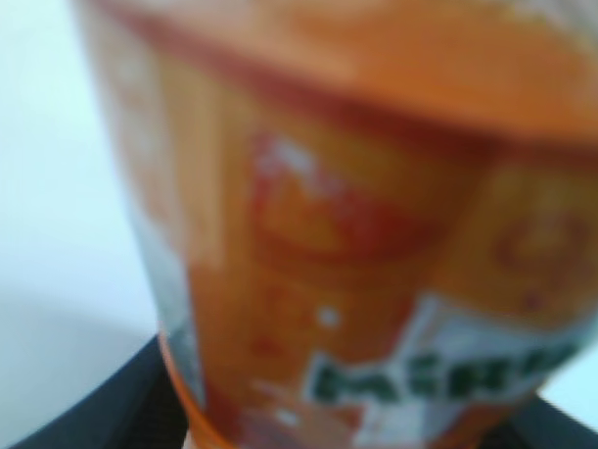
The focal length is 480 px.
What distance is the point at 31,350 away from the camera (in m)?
0.179

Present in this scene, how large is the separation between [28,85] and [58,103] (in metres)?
0.024

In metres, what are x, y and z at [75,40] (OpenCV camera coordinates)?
(-0.141, -0.116, 0.302)

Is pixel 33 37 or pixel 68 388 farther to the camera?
pixel 33 37

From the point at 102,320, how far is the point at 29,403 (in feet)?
0.118

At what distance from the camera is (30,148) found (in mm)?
242

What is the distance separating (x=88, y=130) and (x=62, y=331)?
0.116 meters

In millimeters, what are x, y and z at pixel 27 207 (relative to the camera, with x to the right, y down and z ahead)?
(-123, -8, 219)

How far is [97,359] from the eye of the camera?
0.180 m

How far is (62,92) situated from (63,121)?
2.5 centimetres

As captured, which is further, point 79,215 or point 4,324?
point 79,215

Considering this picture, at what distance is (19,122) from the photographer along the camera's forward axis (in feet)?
0.829

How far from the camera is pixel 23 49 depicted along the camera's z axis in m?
0.290

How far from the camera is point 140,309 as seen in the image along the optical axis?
0.639 feet

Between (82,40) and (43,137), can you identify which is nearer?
(43,137)

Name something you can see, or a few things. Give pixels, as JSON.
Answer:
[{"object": "blurred bottle", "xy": [374, 236]}]

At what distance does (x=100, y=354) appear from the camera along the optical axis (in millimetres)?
181

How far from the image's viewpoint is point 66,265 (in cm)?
20.3
